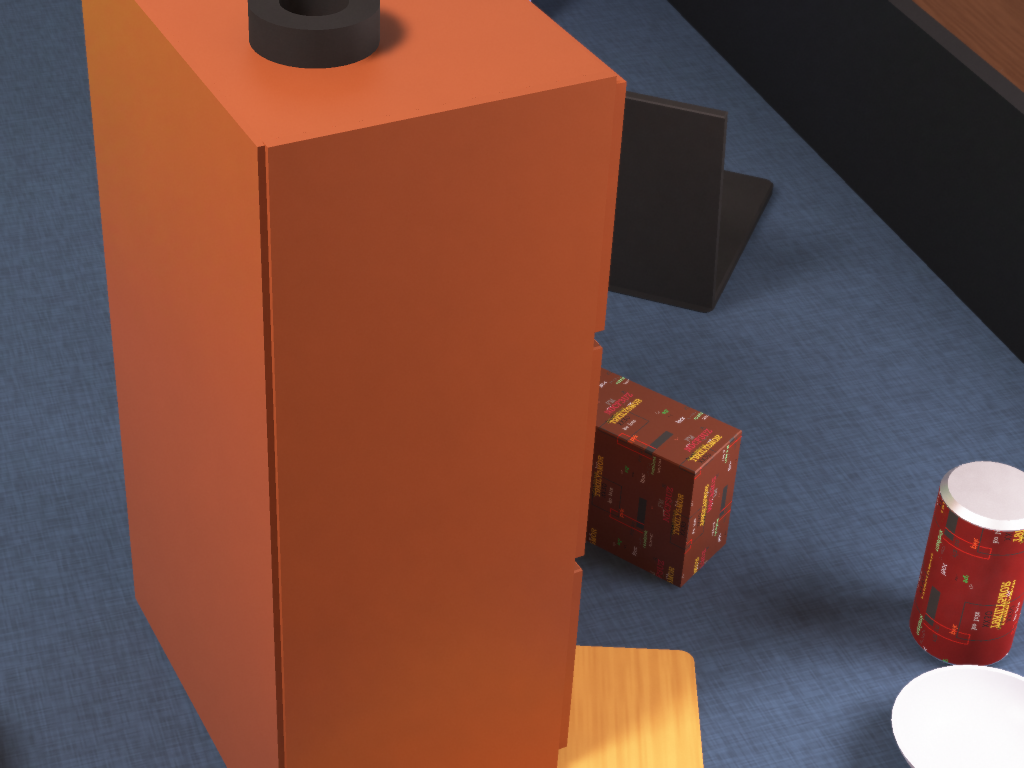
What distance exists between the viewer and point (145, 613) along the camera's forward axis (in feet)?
4.054

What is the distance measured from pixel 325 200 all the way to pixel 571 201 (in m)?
0.128

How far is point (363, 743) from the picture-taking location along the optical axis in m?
1.049

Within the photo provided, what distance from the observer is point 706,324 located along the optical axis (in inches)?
60.81

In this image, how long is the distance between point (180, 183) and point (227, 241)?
6.2cm

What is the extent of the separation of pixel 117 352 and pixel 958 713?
1.819 feet

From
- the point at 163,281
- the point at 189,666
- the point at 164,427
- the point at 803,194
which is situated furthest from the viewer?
the point at 803,194

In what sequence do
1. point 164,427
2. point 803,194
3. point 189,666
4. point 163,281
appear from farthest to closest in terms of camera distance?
1. point 803,194
2. point 189,666
3. point 164,427
4. point 163,281

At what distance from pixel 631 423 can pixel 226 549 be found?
34.5 cm

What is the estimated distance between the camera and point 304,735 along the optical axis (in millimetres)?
1023

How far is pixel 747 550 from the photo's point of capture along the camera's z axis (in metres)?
1.322

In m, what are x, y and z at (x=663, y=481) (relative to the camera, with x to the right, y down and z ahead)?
(0.098, 0.063, 1.251)

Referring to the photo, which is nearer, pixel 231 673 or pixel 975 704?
pixel 231 673

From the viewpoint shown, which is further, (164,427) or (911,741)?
(911,741)

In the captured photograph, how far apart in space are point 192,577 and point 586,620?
0.282m

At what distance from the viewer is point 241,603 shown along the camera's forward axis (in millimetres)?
1017

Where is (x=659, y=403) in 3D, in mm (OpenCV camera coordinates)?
(98, 13, 1289)

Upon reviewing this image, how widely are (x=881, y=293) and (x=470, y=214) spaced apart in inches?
30.70

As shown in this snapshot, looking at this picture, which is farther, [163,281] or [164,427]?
[164,427]

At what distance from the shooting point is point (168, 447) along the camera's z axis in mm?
1076

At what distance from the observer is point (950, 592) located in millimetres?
1206

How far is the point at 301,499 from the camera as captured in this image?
3.050 ft

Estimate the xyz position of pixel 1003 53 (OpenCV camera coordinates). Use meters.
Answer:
(0.912, -0.613, 3.603)
